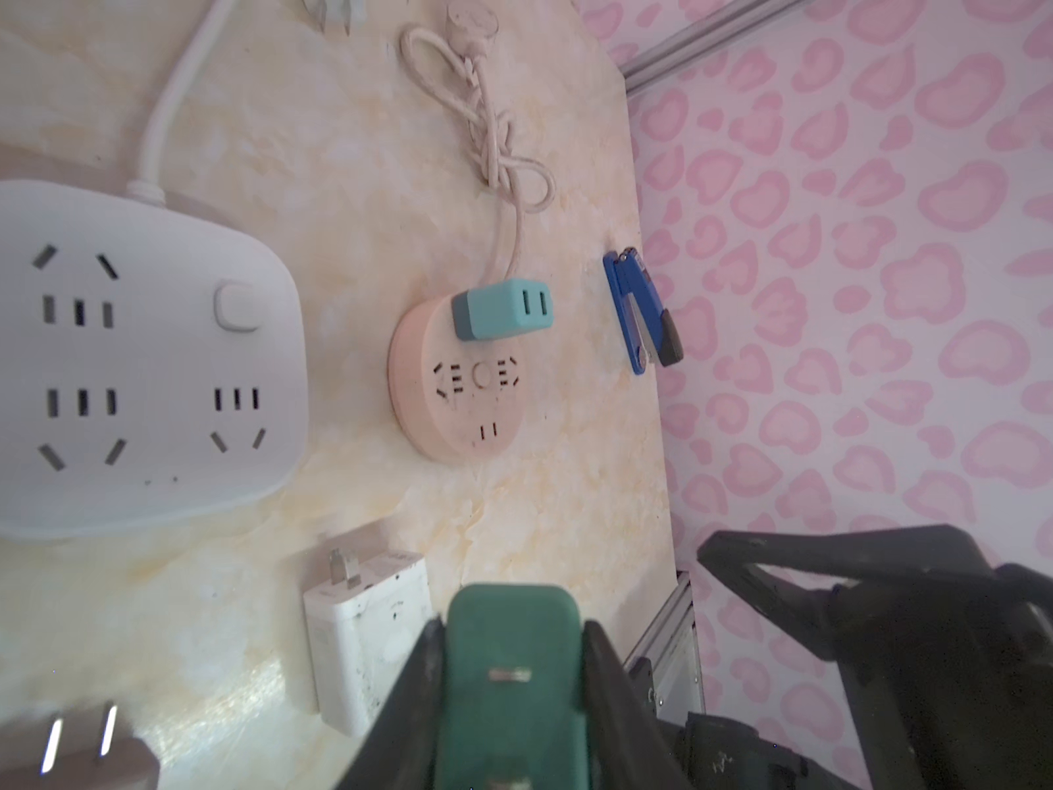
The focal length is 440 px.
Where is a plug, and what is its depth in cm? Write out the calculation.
Pixel: (497, 311)
Endpoints: (453, 321), (550, 298)
Size in pixels = √((550 − 453)² + (321 − 298)²) = 100 px
Real size ≈ 5.8 cm
Distance from the camera = focal length × real size / size in pixels = 440 × 5.8 / 100 = 25.5 cm
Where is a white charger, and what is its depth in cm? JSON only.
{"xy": [370, 610], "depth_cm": 19.8}
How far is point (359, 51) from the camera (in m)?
0.261
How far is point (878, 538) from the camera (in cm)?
14.6
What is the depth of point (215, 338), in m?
0.159
